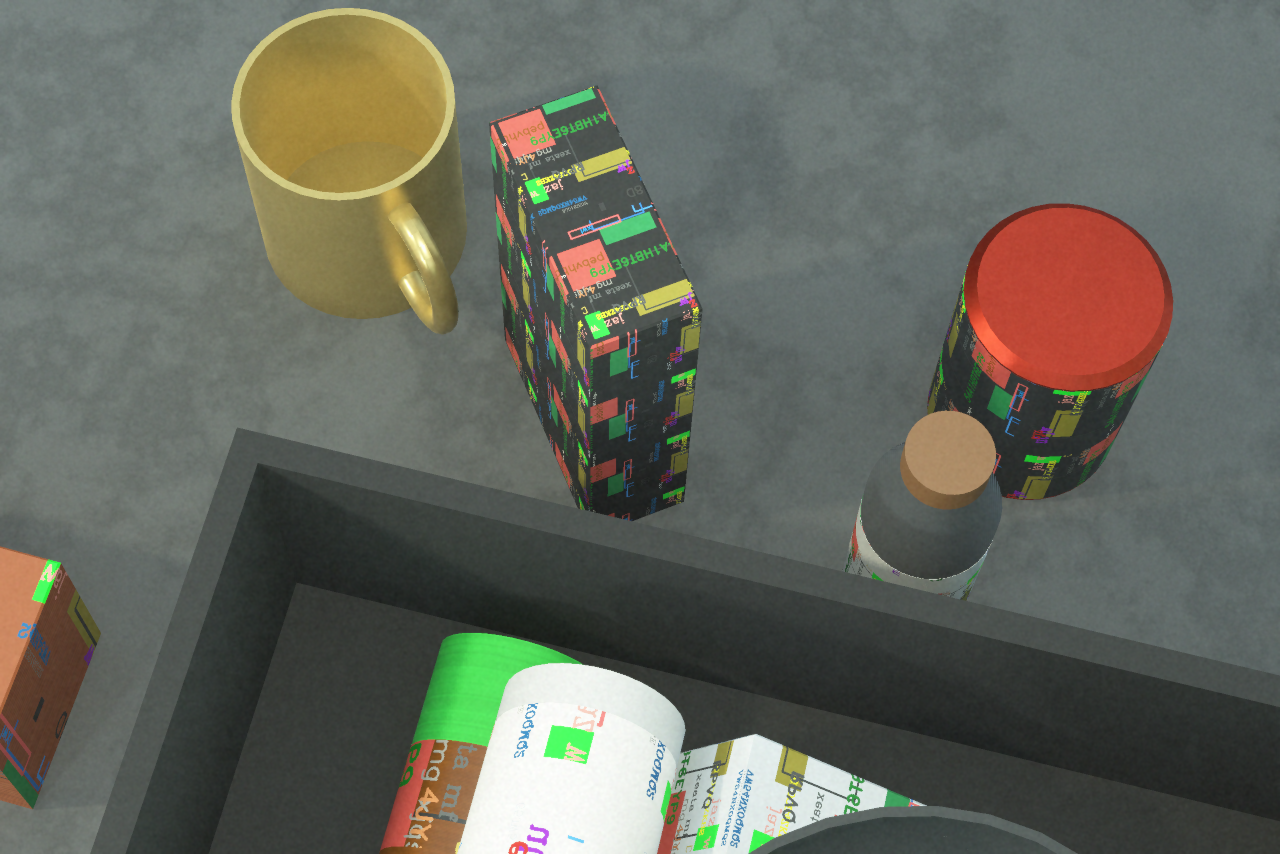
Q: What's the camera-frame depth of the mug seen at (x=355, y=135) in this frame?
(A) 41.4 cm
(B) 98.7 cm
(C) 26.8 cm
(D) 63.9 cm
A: B
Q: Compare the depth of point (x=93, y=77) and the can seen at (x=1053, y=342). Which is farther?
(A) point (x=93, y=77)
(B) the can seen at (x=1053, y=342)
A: A
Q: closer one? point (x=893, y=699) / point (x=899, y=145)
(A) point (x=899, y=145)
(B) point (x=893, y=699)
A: B
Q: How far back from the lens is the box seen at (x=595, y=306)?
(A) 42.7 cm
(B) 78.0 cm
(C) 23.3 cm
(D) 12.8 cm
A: B
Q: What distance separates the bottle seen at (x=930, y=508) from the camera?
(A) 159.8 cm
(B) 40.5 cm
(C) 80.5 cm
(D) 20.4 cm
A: C
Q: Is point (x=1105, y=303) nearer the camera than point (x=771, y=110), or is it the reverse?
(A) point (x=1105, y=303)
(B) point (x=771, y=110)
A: A
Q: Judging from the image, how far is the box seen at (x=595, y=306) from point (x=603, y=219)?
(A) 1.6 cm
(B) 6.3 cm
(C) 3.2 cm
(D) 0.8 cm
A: C
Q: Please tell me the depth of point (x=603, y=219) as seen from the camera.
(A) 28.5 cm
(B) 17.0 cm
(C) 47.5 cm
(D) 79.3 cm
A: D
